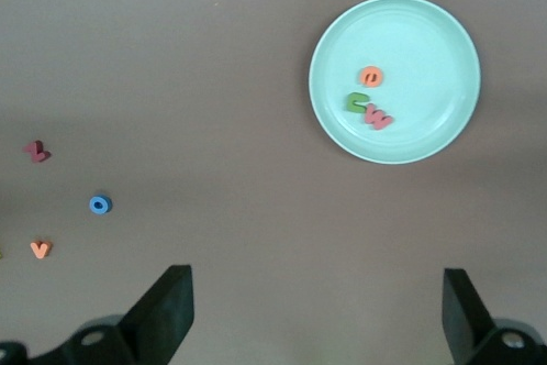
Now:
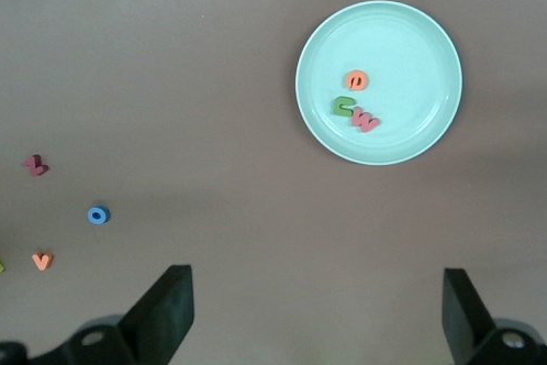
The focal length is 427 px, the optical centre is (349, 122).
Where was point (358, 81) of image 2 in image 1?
[373, 78]
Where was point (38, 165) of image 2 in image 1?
[40, 151]
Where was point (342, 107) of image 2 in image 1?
[355, 103]
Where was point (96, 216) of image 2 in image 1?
[97, 205]
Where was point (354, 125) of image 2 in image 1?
[366, 123]
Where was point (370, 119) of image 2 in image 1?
[384, 116]
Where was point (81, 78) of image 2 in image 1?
[88, 64]
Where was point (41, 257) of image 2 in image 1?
[39, 246]
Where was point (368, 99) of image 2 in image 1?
[382, 96]
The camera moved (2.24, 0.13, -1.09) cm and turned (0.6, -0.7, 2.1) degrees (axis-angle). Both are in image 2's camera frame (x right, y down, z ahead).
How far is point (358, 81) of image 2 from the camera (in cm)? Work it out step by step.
Same point in image 1: (373, 78)
Lens distortion: small
With the camera's turn undone = (373, 78) rotated by (-0.6, 0.7, -2.1) degrees = (377, 82)
Shift in x = 377 - 358 = 19 px
Pixels from centre = 377 - 349 = 28 px
Depth = (focal length × move right - pixels from centre × move ahead) / shift = (427 × 2.24 - 28 × (-1.09)) / 19 = (956.48 - (-30.52)) / 19 = 987 / 19 = 51.9 cm
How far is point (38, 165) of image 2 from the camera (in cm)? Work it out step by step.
Same point in image 1: (40, 151)
Lens distortion: small
With the camera's turn undone = (40, 151) rotated by (-0.6, 0.7, -2.1) degrees = (49, 166)
Shift in x = 49 - 38 = 11 px
Pixels from centre = 49 - 349 = -300 px
Depth = (focal length × move right - pixels from centre × move ahead) / shift = (427 × 2.24 - (-300) × (-1.09)) / 11 = (956.48 - 327) / 11 = 629.48 / 11 = 57.2 cm
